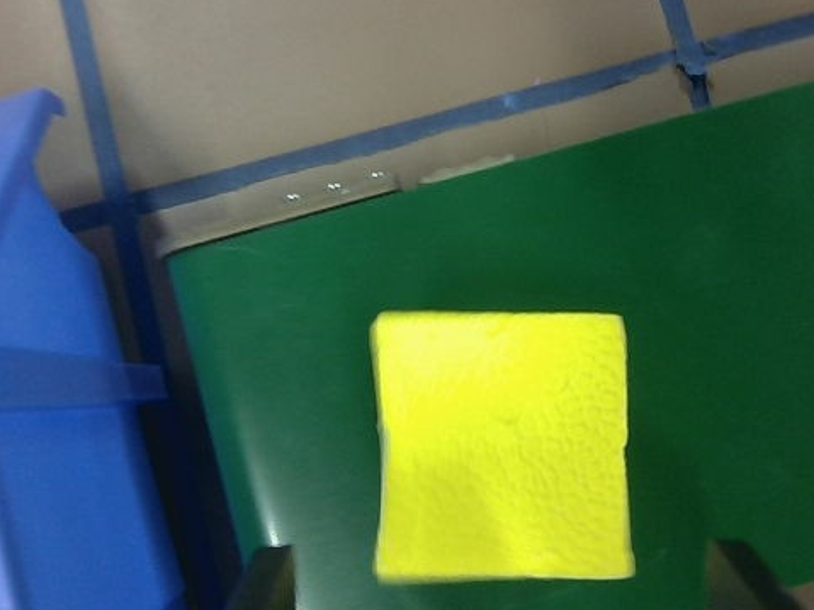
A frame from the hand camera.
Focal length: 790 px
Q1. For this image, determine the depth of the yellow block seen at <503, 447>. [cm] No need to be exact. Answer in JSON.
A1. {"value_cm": 22}

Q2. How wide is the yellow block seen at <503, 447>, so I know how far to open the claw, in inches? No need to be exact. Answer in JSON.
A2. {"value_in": 3}

